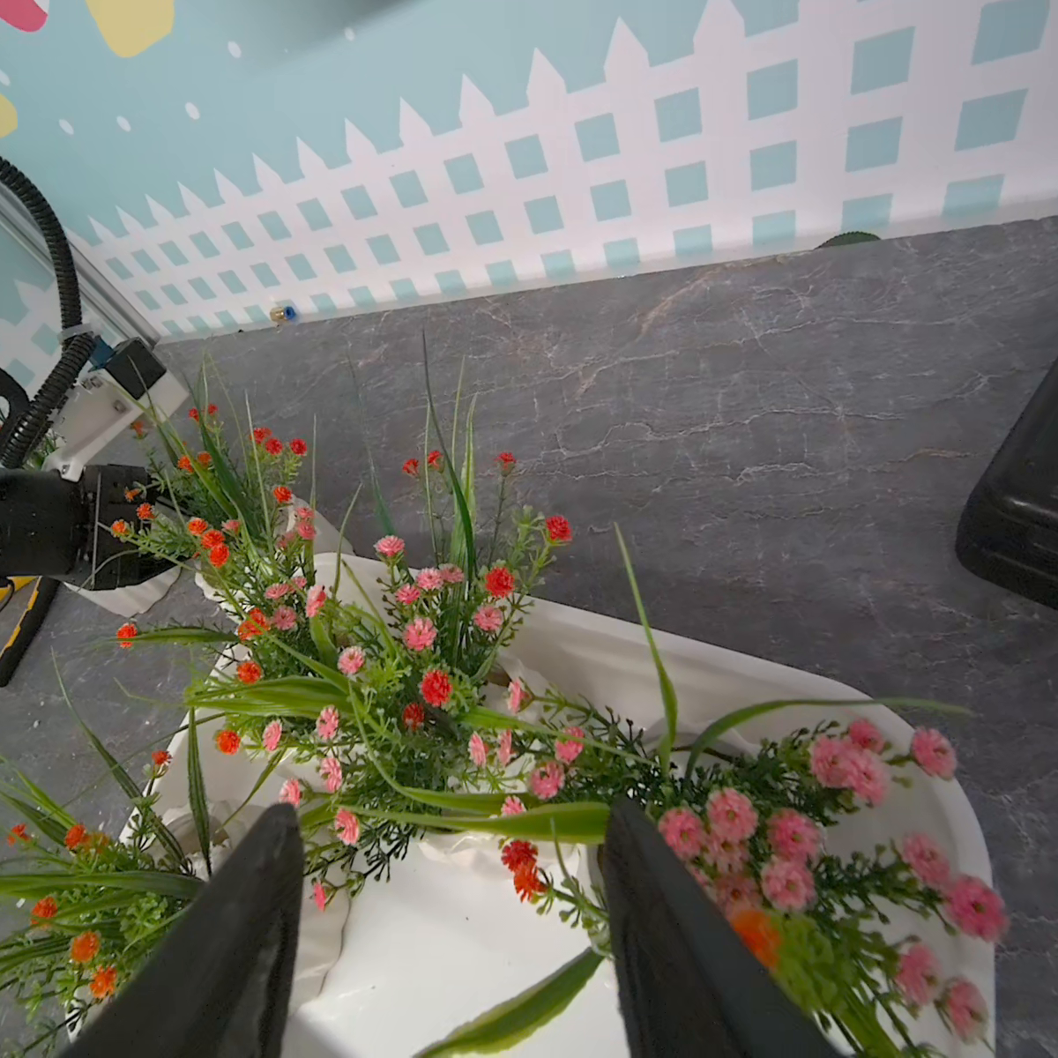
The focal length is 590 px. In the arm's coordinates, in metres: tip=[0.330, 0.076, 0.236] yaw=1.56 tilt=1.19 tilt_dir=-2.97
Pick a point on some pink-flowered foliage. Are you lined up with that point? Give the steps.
Pink-flowered foliage: pixel (766, 853)
Spot straight below the gripper: (664, 966)
Gap right in the picture ≈ 0.046 m
Gap up in the picture ≈ 0.008 m
Picture right, in the arm's axes = (cos(yaw), sin(yaw)) = (cos(1.56), sin(1.56)) = (0.011, 1.000)
Picture up, in the arm's axes = (-sin(yaw), cos(yaw)) = (-1.000, 0.011)
Move = gap right × picture right + gap up × picture up = 0.046 × (0.011, 1.000) + 0.008 × (-1.000, 0.011) = (-0.007, 0.046) m
New position = tip + move = (0.330, 0.076) + (-0.007, 0.046) = (0.323, 0.122) m
Length of the move = √((-0.007)² + 0.046²) = 0.047 m
Lined up (within 0.02 m)? 0.047 ≥ 0.02, so no
